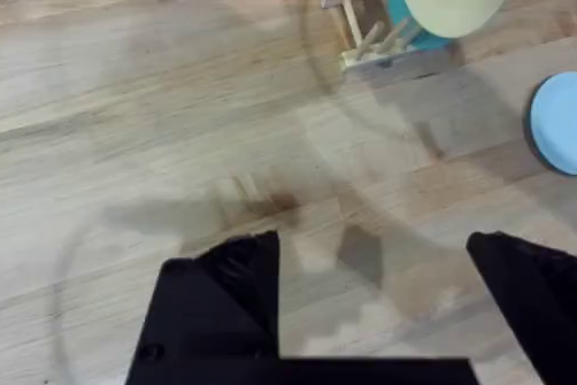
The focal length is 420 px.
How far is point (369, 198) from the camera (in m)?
0.414
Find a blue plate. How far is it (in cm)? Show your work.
Location: (575, 113)
Edge pixels: (575, 72), (575, 174)
Size in pixels = 174 - 72 = 102 px
Real size ~ 11.2 cm
Depth = focal length * real size / size in pixels = 420 * 11.2 / 102 = 46.1 cm
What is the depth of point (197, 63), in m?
0.393
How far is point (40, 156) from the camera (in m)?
0.362
